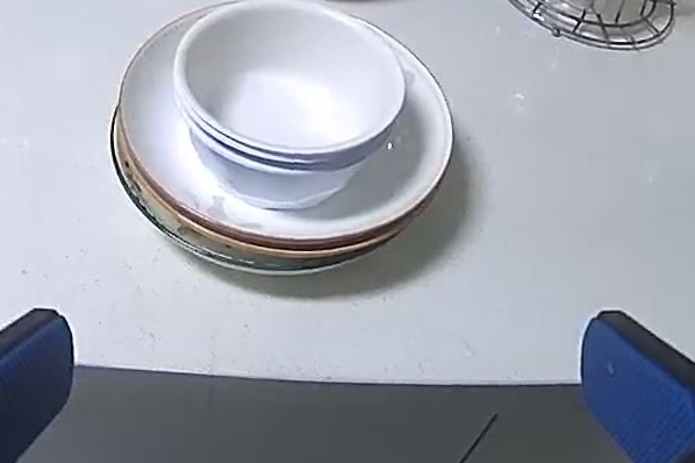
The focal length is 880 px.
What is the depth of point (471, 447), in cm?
48.1
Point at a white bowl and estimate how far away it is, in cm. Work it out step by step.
Position in the image: (282, 79)
Edge pixels: (174, 77), (405, 89)
Size in pixels = √((405 - 174)² + (89 - 77)²) = 231 px
Real size ≈ 12.3 cm
Depth = focal length × real size / size in pixels = 880 × 12.3 / 231 = 46.9 cm
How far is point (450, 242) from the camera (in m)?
0.500
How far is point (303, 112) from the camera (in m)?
0.508
